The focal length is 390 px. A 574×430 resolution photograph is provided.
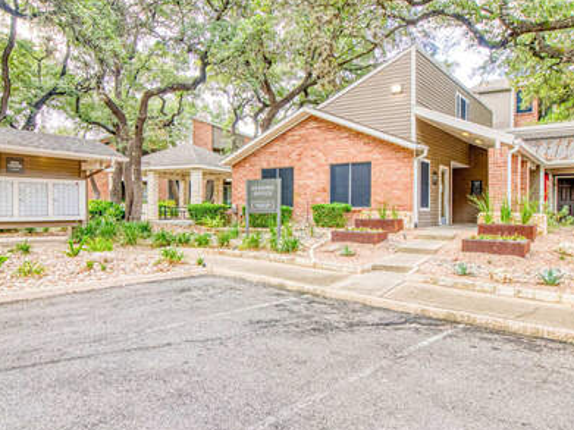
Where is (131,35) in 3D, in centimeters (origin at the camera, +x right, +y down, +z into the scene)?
(-609, -697, 1514)

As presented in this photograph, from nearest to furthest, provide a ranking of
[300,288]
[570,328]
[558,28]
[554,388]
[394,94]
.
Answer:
[554,388] → [570,328] → [300,288] → [558,28] → [394,94]

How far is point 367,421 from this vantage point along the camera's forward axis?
8.79 ft

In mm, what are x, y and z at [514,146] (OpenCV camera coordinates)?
(6875, -2091, 12172)

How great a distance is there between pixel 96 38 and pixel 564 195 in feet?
73.5

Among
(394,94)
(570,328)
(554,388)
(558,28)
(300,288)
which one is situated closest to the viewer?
(554,388)

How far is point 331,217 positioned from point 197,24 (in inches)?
366

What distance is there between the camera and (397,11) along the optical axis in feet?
45.7

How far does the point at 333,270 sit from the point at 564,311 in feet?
12.3

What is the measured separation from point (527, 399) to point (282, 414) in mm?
1898

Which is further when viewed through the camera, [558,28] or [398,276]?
[558,28]

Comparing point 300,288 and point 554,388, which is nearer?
point 554,388

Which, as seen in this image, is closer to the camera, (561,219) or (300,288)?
(300,288)

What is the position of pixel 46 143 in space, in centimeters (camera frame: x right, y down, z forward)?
(-743, -221, 1186)

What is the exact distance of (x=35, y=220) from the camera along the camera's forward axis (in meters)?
11.6

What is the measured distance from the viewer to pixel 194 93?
64.0ft

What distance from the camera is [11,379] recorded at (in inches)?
126

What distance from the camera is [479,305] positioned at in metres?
5.46

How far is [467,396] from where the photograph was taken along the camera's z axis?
10.1 feet

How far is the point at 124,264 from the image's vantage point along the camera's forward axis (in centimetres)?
781

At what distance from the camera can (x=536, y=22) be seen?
1179 centimetres

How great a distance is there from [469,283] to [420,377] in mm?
3504

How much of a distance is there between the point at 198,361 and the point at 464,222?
16.1 meters
